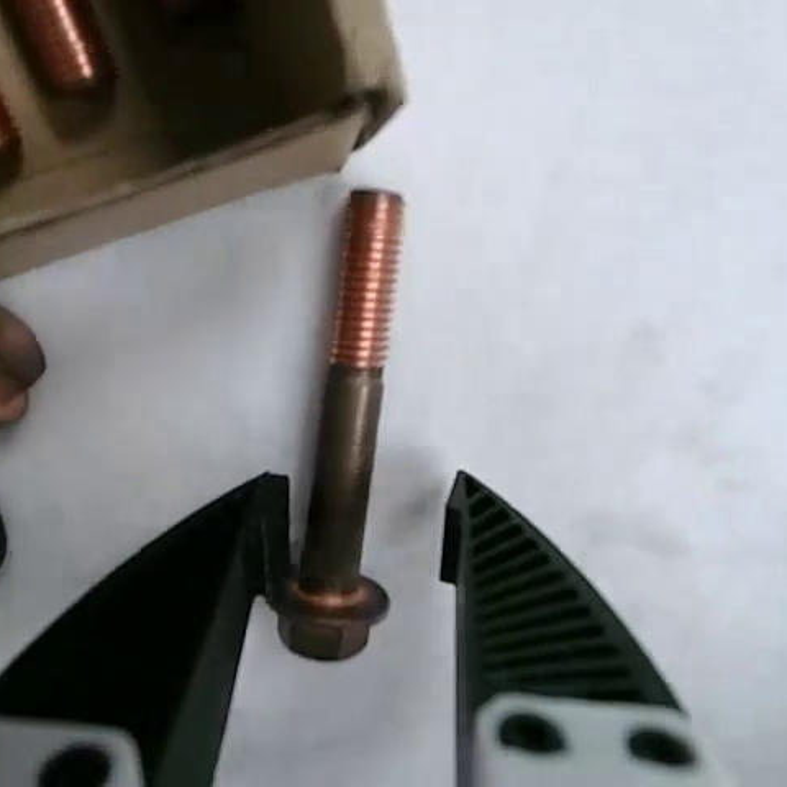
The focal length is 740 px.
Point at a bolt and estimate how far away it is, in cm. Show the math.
Pixel: (353, 395)
Opposite edges: (319, 660), (404, 203)
Size in the image = √((404 - 319)² + (660 - 203)²) = 465 px
Physical size ≈ 8.5 cm
Distance from the camera = focal length · physical size / size in the image = 740 · 8.5 / 465 = 13.5 cm
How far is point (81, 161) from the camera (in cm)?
13.9
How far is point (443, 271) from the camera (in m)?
0.135
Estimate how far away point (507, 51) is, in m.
0.130
